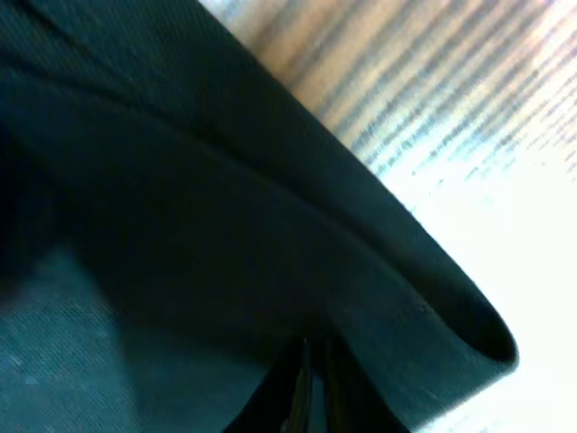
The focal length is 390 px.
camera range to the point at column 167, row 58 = 7 cm
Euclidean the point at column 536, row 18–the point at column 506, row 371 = 9 cm
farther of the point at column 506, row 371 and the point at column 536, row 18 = the point at column 506, row 371
